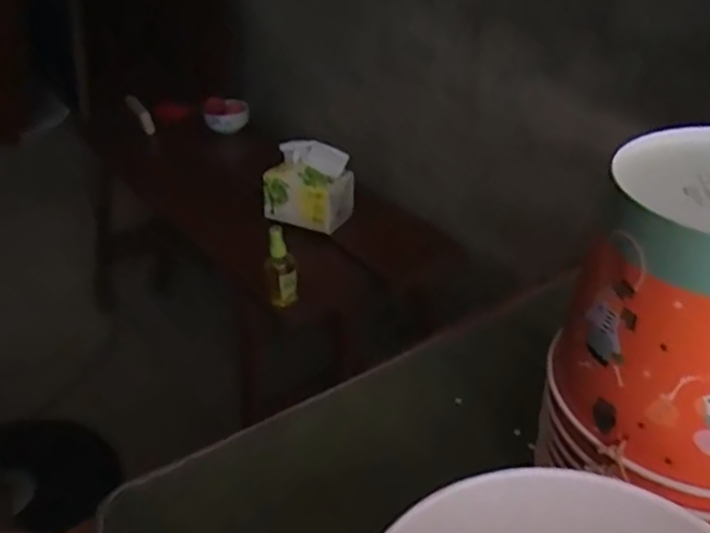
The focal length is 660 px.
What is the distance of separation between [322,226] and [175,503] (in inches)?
26.55

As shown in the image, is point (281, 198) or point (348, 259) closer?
point (348, 259)

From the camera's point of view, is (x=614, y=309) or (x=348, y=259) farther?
(x=348, y=259)

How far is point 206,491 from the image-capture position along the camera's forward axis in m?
0.486

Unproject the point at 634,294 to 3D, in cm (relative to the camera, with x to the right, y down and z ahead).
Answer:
(13.5, 1.4, 31.8)

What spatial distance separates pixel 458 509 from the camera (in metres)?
0.281

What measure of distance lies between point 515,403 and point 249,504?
252 mm

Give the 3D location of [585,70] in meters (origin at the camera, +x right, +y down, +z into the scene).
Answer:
(0.352, -0.300, 1.013)

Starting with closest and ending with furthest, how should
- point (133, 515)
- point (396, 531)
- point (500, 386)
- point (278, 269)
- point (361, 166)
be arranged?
point (396, 531), point (133, 515), point (500, 386), point (278, 269), point (361, 166)

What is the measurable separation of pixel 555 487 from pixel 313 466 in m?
0.290

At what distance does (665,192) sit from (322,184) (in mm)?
790

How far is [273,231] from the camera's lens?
35.64 inches

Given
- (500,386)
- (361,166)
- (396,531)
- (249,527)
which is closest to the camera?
(396,531)

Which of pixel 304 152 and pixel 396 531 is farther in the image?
pixel 304 152

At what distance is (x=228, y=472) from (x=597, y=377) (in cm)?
27.9

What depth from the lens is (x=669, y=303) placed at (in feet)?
1.007

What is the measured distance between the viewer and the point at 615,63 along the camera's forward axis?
96.5cm

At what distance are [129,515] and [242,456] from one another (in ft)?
0.282

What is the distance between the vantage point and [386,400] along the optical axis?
0.557m

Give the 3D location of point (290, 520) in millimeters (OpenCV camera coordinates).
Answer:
(-52, 205, 535)

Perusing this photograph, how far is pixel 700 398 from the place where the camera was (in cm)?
31.3

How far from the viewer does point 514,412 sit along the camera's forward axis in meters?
0.601

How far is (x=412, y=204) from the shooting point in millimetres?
1531
